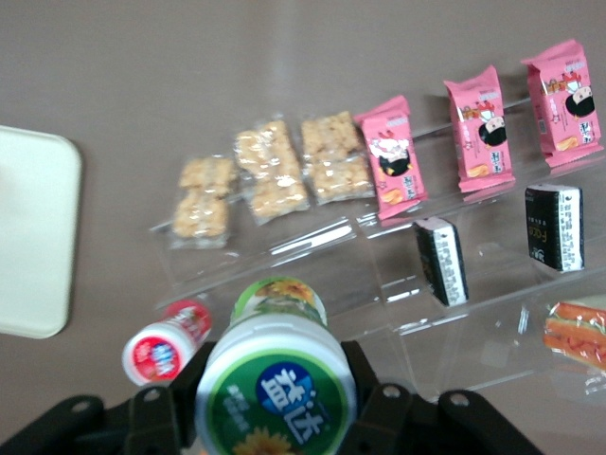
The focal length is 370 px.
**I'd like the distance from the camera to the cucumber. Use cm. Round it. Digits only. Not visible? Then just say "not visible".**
not visible

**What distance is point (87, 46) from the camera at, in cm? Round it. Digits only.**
44

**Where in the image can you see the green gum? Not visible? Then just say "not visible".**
(276, 396)

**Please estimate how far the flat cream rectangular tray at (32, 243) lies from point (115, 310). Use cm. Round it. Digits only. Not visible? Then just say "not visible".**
14

